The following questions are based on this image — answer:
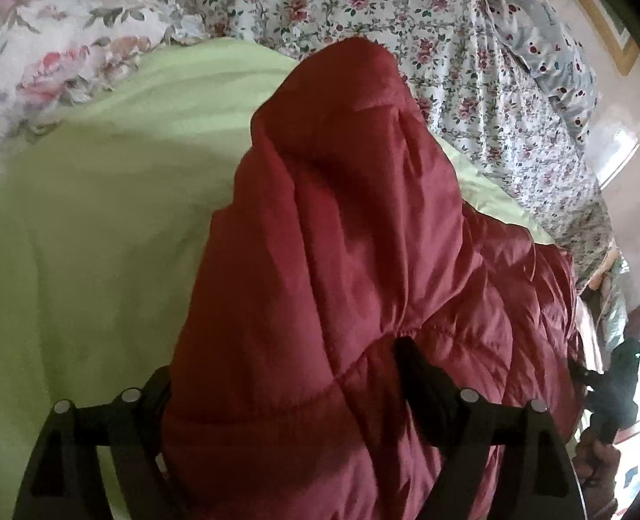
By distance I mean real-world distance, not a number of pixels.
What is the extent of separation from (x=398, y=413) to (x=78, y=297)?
0.19 metres

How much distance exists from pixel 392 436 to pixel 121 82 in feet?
1.38

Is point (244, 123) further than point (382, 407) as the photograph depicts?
Yes

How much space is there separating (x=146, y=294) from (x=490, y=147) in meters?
0.66

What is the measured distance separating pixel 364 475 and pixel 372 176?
0.10 metres

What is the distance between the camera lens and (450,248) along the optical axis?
127 mm

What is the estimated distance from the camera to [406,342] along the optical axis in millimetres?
102

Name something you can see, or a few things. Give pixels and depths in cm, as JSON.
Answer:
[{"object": "light green bedsheet", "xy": [93, 252], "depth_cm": 14.0}, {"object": "floral quilt", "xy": [467, 67], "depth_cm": 34.7}, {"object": "red quilted puffer jacket", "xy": [339, 259], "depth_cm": 9.0}]

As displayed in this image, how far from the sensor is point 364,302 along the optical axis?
94 mm

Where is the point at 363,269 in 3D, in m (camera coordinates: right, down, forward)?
(0.016, 0.004, 0.097)

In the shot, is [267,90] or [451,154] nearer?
[267,90]

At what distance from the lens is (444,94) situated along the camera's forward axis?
1.332 feet

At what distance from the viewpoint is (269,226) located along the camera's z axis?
0.08 meters

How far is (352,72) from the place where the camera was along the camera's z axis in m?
0.10

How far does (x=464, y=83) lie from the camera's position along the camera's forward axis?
0.38 metres

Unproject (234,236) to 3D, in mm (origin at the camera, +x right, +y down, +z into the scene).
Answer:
(-27, -8, 82)

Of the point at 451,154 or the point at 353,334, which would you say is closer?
the point at 353,334

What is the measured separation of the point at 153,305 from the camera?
0.15 meters
